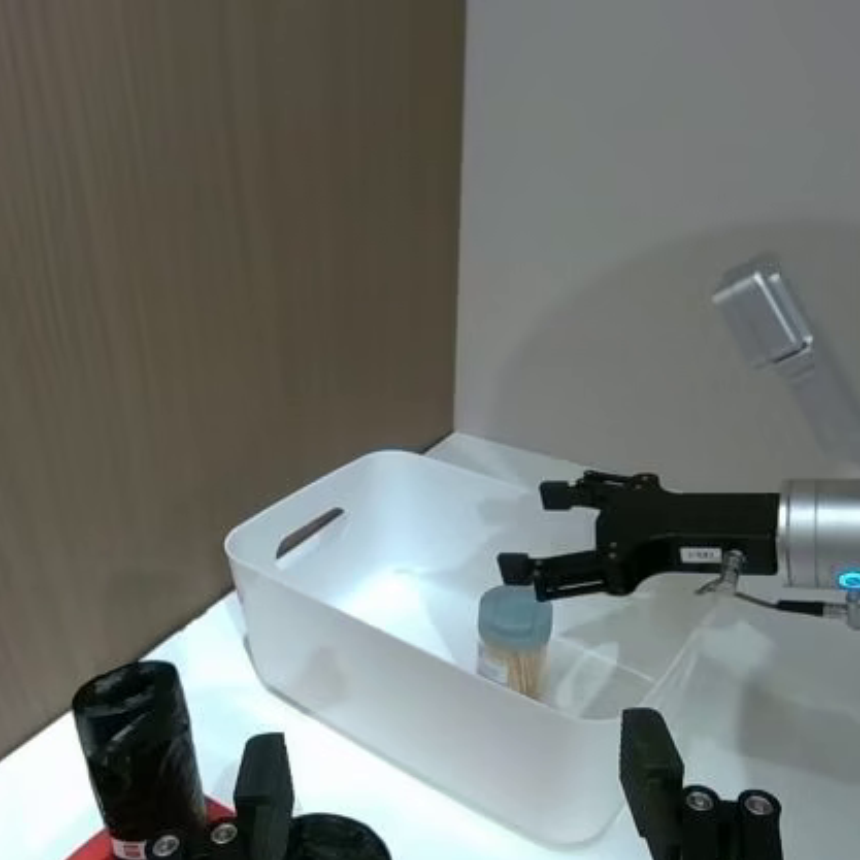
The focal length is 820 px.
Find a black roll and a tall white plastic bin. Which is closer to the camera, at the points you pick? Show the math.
Black roll: at (133, 714), depth ≈ 34.6 cm
Tall white plastic bin: at (481, 745), depth ≈ 45.9 cm
Comparison: 34.6 < 45.9
Closer: black roll
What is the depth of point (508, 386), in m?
0.918
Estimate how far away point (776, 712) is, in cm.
56.5
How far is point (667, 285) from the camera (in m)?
0.777
